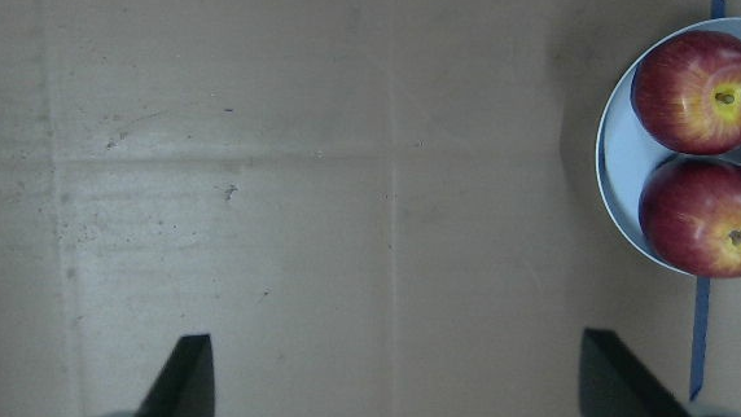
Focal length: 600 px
Prompt: Does dragging the apple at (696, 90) rightward take it away from the middle of the image?
Response: Yes

Prompt: Sweeping right in the camera image, does the gripper travel away from or toward the apple?
Response: Toward

Prompt: Suppose the photo fades out column by column, beginning on the right. Is the plate at (628, 154) gone before the middle of the picture?
Response: Yes

